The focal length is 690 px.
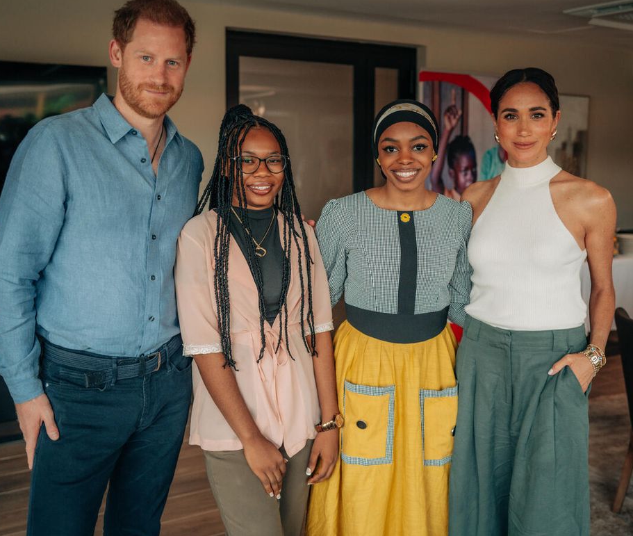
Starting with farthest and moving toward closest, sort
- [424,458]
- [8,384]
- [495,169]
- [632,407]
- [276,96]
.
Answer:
[495,169], [276,96], [632,407], [424,458], [8,384]

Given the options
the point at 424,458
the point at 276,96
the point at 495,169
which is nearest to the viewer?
the point at 424,458

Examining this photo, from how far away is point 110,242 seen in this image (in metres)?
1.59

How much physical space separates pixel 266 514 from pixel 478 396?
680 millimetres

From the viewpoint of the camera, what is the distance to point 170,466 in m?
1.85

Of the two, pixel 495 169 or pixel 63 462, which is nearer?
pixel 63 462

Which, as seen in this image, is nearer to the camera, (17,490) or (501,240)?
(501,240)

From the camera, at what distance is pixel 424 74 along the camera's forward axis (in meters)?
5.68

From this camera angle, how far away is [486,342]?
6.37ft

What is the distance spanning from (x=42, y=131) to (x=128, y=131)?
20 centimetres

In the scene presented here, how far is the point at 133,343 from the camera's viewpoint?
1635mm

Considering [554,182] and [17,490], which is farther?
[17,490]

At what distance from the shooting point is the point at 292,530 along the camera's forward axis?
5.86 feet

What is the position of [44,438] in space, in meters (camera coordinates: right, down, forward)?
(-0.63, 0.39, 1.58)

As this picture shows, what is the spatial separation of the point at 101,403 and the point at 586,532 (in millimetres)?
1391

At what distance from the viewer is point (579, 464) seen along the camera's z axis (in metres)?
1.91

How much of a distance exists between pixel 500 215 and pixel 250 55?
3.48 metres

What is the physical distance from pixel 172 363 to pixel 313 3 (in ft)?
11.7

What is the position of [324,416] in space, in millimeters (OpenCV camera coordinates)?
(22, 386, 1793)

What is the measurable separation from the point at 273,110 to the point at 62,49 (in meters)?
1.60

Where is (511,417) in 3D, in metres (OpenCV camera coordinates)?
(0.55, 0.42, 1.94)

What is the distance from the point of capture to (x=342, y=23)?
205 inches

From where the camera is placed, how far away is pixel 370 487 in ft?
6.13
